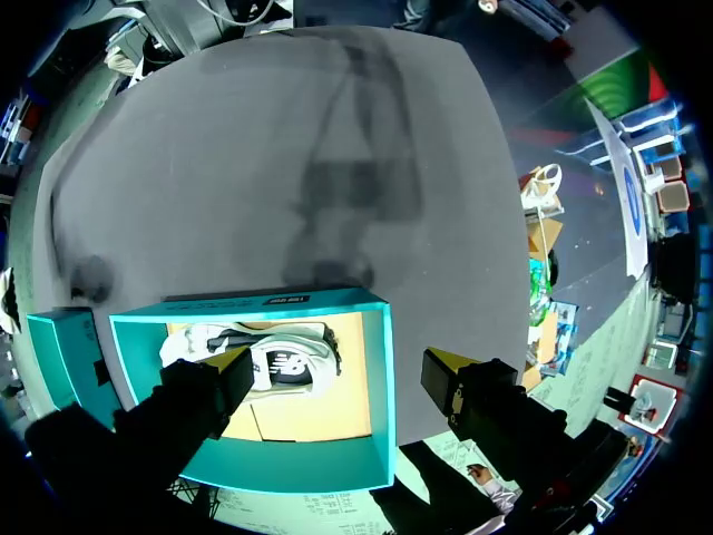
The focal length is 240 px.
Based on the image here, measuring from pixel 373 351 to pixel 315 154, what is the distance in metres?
0.314

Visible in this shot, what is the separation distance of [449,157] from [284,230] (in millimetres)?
325

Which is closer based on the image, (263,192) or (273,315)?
(273,315)

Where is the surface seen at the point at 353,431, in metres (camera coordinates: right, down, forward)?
(0.010, 0.307, 0.361)

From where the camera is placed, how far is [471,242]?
0.388 metres

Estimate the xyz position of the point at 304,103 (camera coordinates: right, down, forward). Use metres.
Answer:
(-0.080, -0.298, 0.350)

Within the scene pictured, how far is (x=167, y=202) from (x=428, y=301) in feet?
1.646

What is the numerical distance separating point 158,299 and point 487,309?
2.043ft

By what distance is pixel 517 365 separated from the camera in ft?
1.349

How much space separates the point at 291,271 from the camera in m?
0.356

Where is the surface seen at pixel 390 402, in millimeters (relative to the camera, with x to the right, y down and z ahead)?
(48, 155, 235)

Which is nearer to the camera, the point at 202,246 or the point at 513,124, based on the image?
the point at 202,246

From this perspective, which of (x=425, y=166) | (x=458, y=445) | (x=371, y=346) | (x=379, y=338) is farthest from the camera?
(x=458, y=445)

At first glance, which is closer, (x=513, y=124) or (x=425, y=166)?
(x=425, y=166)

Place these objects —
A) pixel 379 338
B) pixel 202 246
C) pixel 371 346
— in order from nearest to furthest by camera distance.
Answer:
pixel 379 338 < pixel 371 346 < pixel 202 246

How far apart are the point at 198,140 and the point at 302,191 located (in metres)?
0.240

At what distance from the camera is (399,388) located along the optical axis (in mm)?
377

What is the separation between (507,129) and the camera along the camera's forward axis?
1.265 m

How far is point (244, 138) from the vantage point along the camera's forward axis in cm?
34.1

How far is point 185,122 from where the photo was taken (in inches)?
12.75

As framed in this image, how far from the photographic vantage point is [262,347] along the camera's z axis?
265 mm

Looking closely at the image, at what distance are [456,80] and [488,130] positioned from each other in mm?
148

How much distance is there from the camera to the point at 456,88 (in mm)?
382
